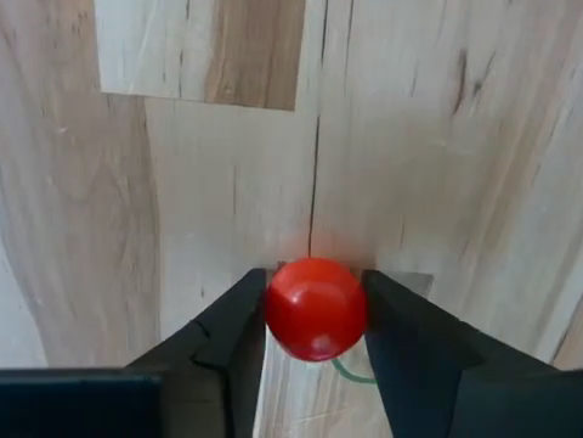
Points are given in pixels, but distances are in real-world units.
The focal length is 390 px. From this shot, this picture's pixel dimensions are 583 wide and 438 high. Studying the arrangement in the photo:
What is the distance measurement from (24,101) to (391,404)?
105 mm

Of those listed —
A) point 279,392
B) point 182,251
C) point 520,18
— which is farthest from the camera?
point 279,392

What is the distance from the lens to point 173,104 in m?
0.087

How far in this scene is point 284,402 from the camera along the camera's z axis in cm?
12.9

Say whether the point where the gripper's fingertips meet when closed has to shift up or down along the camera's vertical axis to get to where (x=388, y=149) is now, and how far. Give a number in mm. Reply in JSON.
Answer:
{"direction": "up", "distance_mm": 36}

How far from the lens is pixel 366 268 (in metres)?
0.107

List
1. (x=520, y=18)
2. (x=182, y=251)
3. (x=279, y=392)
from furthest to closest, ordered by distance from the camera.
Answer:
(x=279, y=392)
(x=182, y=251)
(x=520, y=18)

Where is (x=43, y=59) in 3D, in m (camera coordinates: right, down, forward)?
(-0.053, -0.034, 0.083)

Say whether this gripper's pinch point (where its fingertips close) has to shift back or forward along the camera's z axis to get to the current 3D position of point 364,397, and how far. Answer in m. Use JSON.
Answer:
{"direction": "forward", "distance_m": 0.019}

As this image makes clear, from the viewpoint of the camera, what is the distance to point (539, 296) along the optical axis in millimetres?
112

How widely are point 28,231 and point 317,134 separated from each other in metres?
0.078

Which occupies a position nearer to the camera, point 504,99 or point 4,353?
point 504,99

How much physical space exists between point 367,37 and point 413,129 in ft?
0.075

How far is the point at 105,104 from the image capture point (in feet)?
0.286

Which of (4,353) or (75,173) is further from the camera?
(4,353)

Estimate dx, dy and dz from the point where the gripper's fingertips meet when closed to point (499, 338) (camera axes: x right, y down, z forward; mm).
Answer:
(55, 16, 9)

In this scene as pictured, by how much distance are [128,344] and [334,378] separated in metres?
0.065

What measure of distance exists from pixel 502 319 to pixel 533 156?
0.162ft

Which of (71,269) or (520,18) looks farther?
(71,269)

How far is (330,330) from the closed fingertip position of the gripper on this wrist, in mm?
20

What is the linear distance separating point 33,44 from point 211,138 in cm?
4.1

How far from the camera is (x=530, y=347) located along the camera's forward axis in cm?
12.1

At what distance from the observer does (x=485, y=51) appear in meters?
0.084

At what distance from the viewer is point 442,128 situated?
9.1 centimetres

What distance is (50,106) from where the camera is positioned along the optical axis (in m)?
0.087

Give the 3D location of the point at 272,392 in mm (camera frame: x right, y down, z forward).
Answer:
(-6, 56, 127)

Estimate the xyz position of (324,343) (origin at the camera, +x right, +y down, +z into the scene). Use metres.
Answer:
(0.008, 0.029, 0.091)
